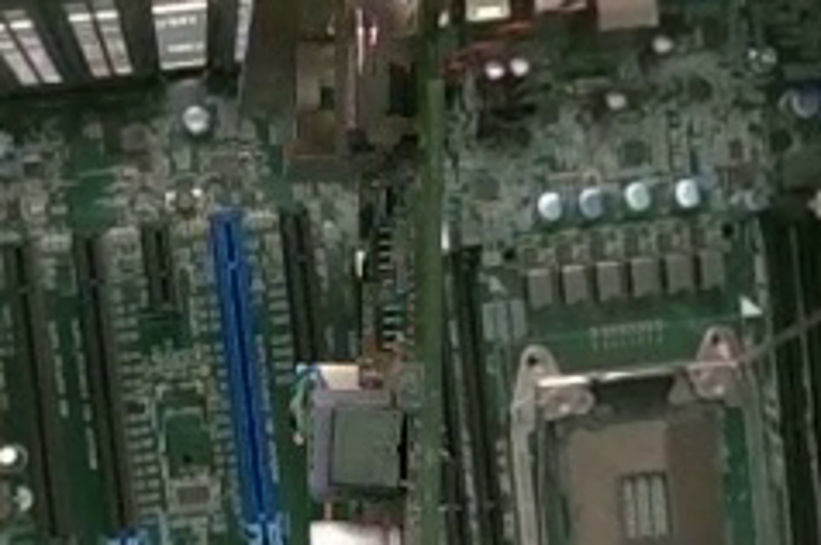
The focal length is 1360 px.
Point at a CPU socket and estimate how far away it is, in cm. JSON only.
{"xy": [643, 481], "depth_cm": 40.9}
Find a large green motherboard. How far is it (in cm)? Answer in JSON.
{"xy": [674, 187], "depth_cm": 40.3}
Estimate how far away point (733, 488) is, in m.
0.410
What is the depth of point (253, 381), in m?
0.403
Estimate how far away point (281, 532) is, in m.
0.403
